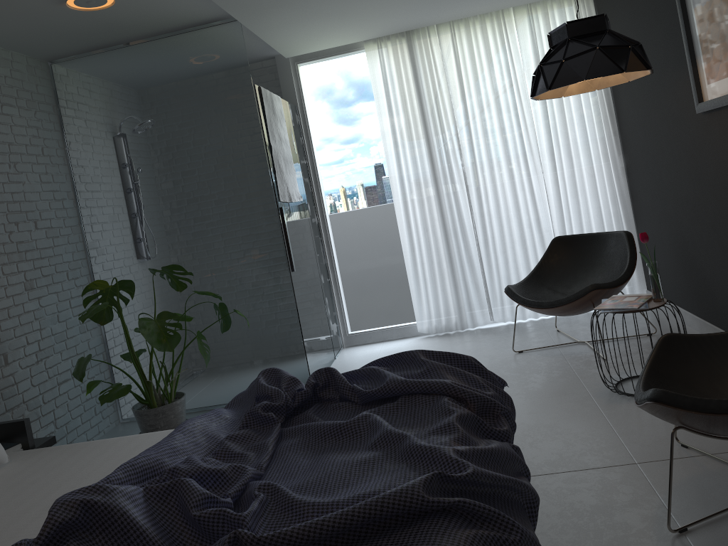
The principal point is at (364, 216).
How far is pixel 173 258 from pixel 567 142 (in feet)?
10.2

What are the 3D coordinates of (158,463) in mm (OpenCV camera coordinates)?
(-563, 675, 1717)

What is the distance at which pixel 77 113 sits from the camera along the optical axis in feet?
14.2

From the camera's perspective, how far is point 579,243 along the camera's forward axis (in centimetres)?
449

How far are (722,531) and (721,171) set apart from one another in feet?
6.26

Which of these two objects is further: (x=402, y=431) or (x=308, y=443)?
(x=308, y=443)

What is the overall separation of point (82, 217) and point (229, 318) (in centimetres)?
136

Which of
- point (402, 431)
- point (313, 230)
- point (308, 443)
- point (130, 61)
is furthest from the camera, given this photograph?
point (313, 230)

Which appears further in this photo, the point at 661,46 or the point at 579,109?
the point at 579,109

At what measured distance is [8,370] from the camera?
344 cm

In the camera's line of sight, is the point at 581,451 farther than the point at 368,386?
Yes

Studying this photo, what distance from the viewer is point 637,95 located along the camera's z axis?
4335mm

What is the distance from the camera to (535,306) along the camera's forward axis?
13.1 ft

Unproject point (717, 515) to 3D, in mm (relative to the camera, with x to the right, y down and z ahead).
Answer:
(1142, 965, 2028)

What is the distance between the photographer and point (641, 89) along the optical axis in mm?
4226

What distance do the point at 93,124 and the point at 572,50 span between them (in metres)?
3.14

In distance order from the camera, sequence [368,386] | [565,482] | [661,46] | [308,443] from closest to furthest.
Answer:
[308,443] → [368,386] → [565,482] → [661,46]

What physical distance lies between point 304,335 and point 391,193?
63.1 inches

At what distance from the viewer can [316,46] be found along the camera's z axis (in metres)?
4.98

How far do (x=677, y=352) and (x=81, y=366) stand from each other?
2894mm

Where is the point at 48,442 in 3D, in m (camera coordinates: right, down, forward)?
(-1.61, 1.15, 3.21)

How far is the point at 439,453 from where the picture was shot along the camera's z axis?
60.0 inches

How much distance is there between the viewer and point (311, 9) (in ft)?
13.2
